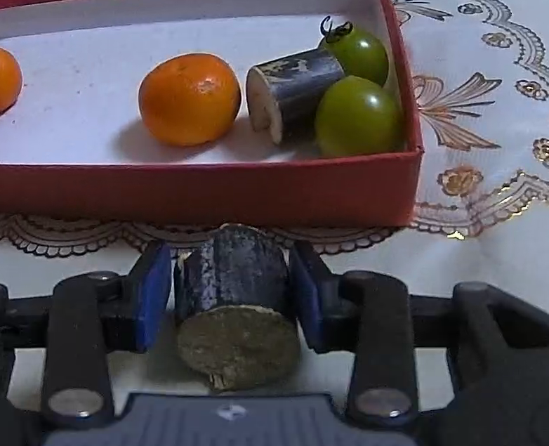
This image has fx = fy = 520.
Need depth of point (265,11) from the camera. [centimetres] I'd estimate 31 cm.
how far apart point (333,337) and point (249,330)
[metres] About 0.03 m.
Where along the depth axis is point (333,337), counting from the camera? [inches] Looks like 4 in.
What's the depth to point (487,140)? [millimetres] Looks like 209 mm.
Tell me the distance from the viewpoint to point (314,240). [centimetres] Estimated at 18 cm.
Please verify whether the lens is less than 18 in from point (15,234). Yes.
